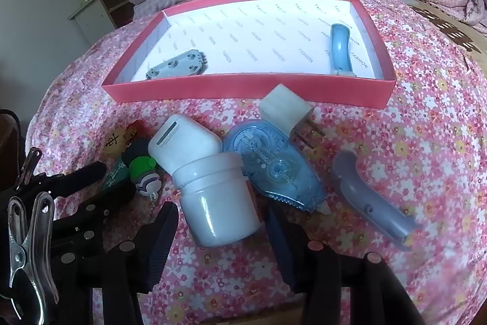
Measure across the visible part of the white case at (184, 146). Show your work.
Actual size ≈ 4.1 cm
Endpoints: (164, 169), (202, 126)
Apparent size = √((202 - 164)² + (169 - 126)²) = 57 px
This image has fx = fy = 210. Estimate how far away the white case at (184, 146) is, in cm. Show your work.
Depth = focal length × actual size / apparent size = 210 × 4.1 / 57 = 15.1 cm
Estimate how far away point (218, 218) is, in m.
0.10
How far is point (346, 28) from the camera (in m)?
0.14
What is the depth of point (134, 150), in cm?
15.6
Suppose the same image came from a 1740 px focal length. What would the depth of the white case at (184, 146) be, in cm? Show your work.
Depth = focal length × actual size / apparent size = 1740 × 4.1 / 57 = 125.2 cm
